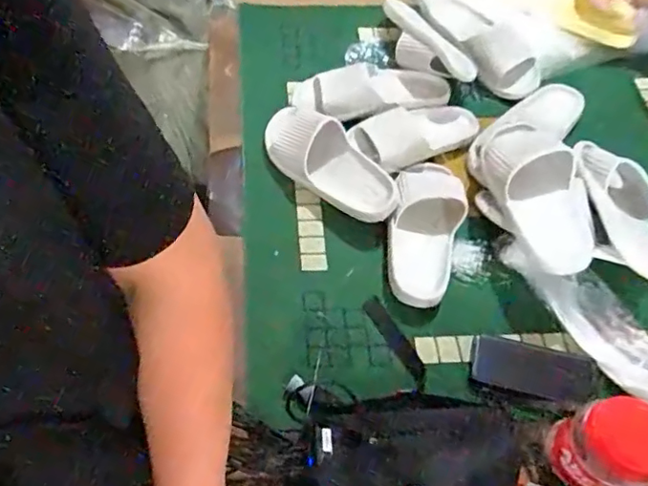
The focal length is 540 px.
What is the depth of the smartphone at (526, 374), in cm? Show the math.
Edges: (470, 358), (598, 387)
Actual size across the line of sight ≈ 17.7 cm
Size in pixels = √((598 − 470)² + (387 − 358)²) = 131 px
Depth = focal length × actual size ÷ size in pixels = 540 × 17.7 ÷ 131 = 73.0 cm
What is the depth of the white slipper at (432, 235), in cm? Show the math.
Edges: (437, 164), (412, 307)
Actual size across the line of sight ≈ 21.7 cm
Size in pixels = √((437 − 412)² + (307 − 164)²) = 145 px
Depth = focal length × actual size ÷ size in pixels = 540 × 21.7 ÷ 145 = 80.8 cm
